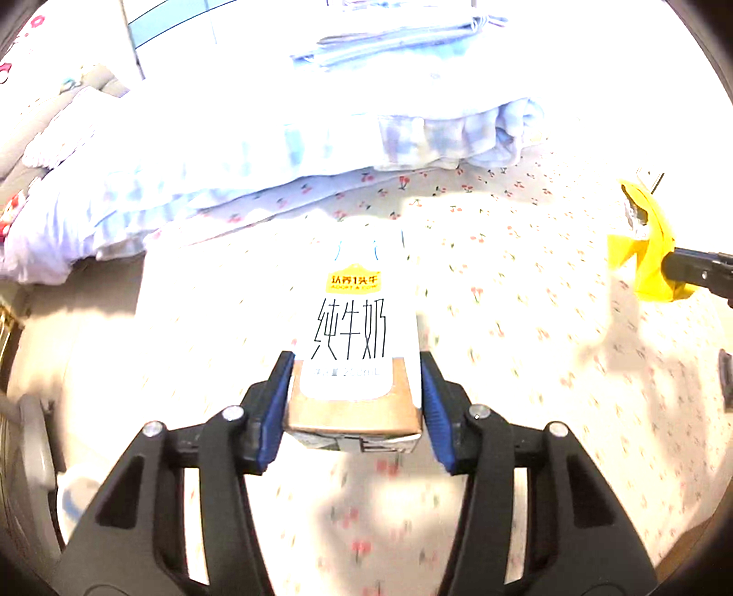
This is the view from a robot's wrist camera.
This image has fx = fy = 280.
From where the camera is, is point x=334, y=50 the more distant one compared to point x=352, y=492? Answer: yes
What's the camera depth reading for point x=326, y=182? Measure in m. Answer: 0.293
